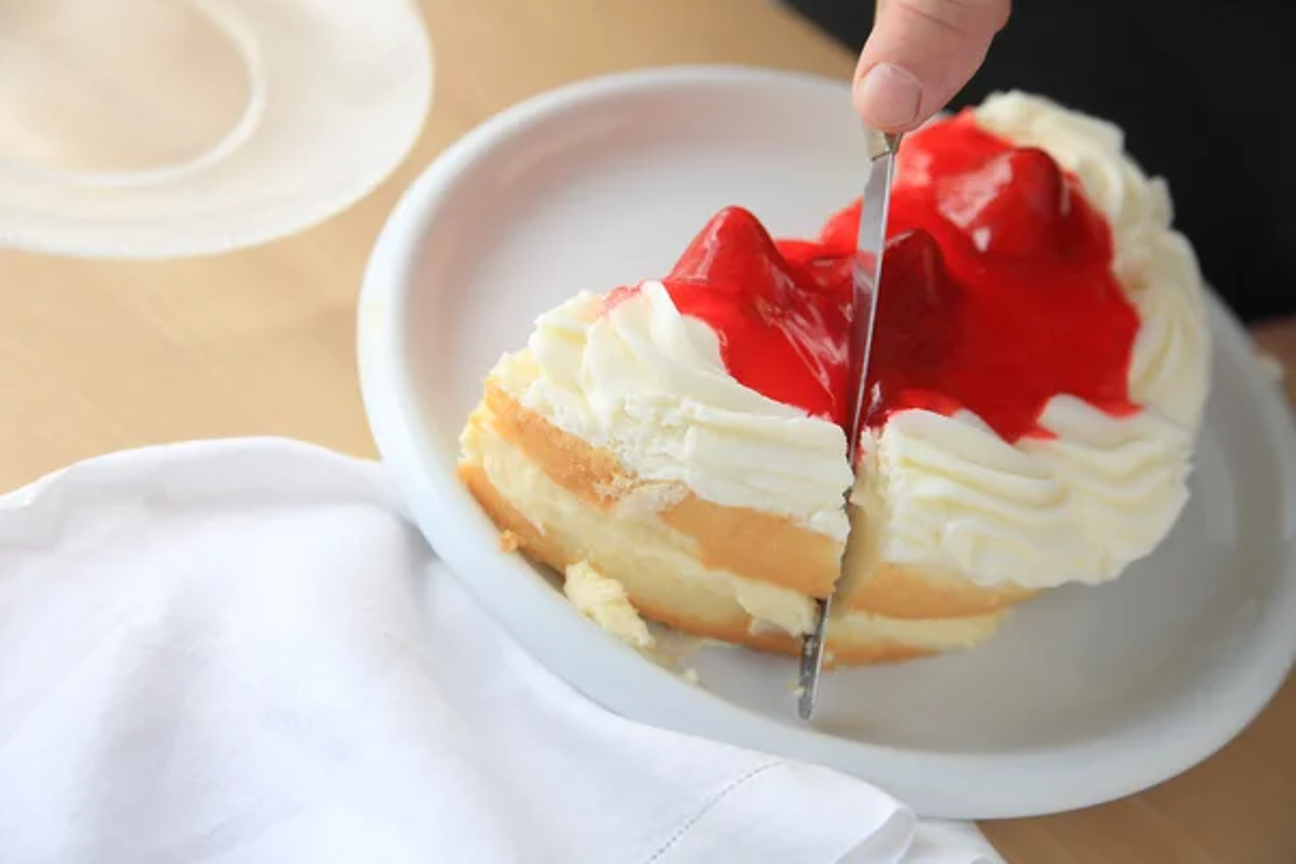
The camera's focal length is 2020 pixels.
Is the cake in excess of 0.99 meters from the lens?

No.

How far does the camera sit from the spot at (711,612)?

0.432 meters.

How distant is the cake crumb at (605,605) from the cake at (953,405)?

0.085 meters.

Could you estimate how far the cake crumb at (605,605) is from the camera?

0.419 meters.

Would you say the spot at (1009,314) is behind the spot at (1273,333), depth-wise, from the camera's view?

No.

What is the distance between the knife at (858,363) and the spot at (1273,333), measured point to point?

0.190 meters.

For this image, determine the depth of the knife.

0.422 meters.

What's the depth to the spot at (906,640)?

0.443 meters.

